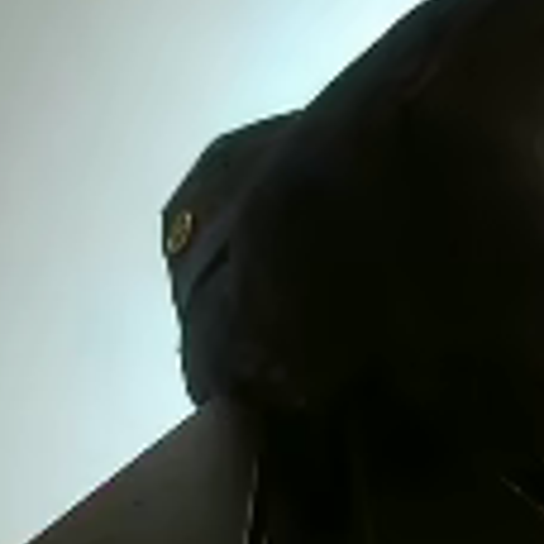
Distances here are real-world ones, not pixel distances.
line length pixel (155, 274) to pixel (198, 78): 11 centimetres
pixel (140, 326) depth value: 65 centimetres
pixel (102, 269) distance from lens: 66 centimetres
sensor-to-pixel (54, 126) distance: 69 centimetres
